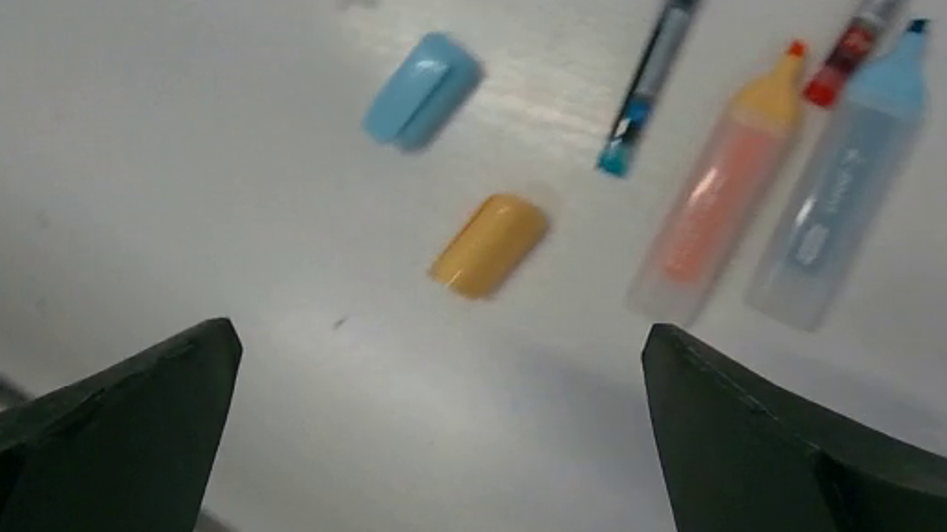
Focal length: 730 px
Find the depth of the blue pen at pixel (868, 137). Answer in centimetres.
22.5 cm

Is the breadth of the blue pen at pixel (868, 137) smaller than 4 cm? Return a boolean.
True

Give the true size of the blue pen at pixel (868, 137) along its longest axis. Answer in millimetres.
104 mm

